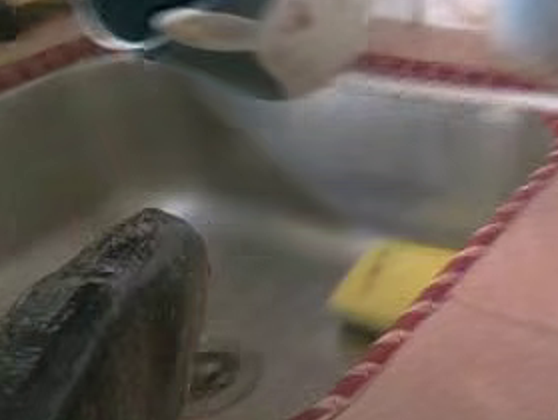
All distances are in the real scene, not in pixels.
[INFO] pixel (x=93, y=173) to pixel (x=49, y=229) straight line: 2 inches.
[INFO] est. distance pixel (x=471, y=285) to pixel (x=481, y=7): 11 inches.
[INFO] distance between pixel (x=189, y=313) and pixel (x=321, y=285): 19 inches.
